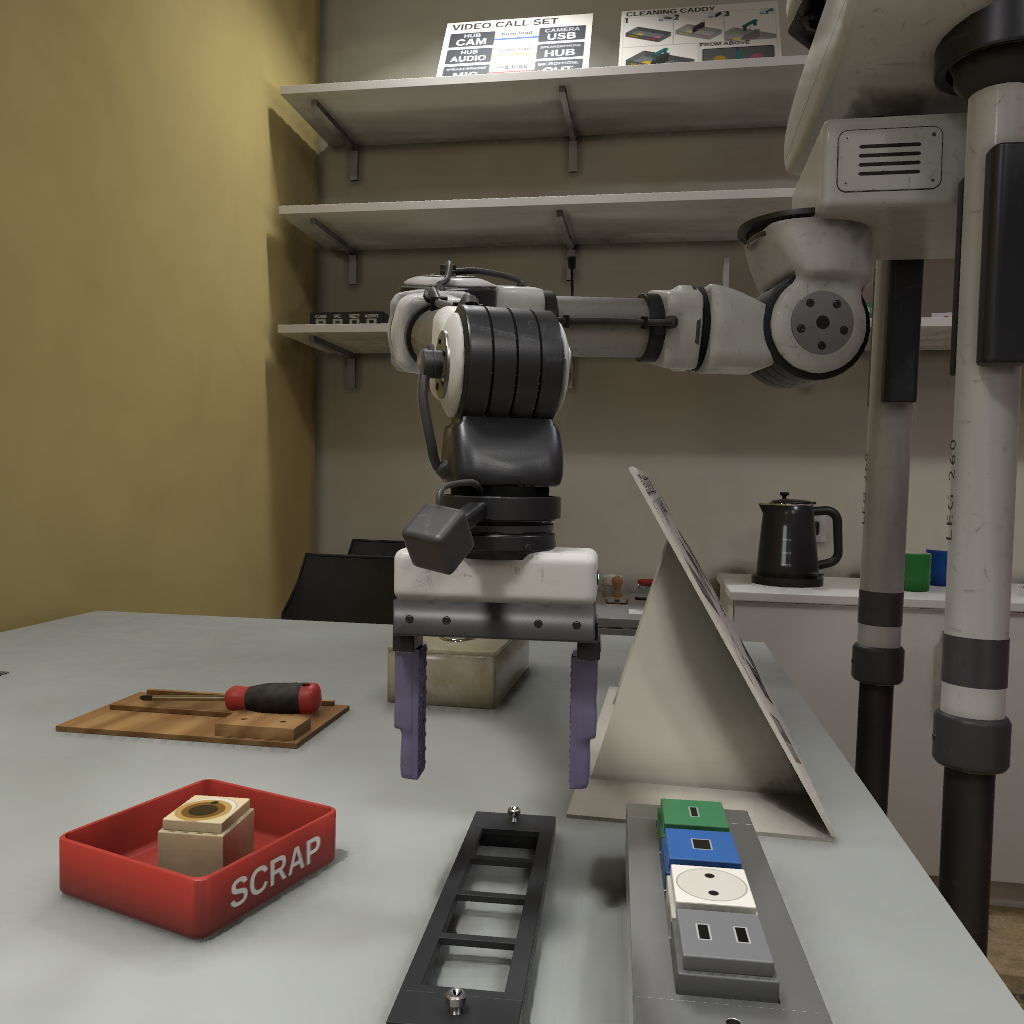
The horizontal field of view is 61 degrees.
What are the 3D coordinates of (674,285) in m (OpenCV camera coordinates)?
(0.478, -0.666, 2.526)

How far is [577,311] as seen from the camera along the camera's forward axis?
823 millimetres

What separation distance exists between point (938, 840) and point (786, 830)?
170.9cm

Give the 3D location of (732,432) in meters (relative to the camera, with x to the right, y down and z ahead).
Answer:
(0.644, -0.232, 2.511)

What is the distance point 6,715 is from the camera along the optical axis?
35.11 inches

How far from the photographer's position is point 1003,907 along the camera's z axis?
2035mm

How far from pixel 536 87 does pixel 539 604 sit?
2131 mm

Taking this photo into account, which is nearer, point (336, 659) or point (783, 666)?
point (336, 659)

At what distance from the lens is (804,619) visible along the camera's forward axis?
206.3cm

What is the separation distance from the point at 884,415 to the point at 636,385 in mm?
1582

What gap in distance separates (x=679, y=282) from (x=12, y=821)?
7.447 feet

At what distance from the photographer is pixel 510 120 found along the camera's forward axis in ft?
8.06

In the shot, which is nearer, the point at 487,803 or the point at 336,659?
the point at 487,803

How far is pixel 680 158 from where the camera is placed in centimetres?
251.2

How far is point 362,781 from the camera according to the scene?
0.72 metres

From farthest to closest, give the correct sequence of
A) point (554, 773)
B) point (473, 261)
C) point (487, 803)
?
point (473, 261), point (554, 773), point (487, 803)

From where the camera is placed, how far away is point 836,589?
2161mm

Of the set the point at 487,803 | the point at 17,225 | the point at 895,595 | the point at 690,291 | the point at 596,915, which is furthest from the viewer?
the point at 17,225

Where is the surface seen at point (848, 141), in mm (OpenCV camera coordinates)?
(302, -333, 771)

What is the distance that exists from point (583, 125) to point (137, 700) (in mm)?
2124

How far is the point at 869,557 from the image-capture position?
100.9cm

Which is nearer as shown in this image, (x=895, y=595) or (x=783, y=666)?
(x=895, y=595)

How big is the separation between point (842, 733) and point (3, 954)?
6.388 ft
